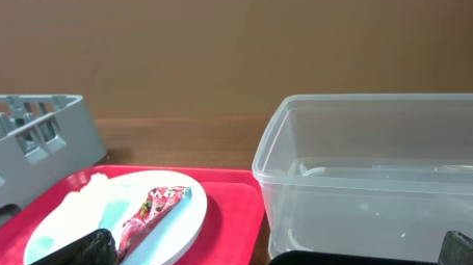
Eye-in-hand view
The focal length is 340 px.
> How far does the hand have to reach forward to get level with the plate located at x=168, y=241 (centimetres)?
In the pointing direction, the distance still to close between the jaws and the plate located at x=168, y=241 is 19.1 centimetres.
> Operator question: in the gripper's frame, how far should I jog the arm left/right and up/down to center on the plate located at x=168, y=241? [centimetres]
The sideways and vertical offset from the gripper's axis to the plate located at x=168, y=241 is 11.3 centimetres to the left and 18.4 centimetres down.
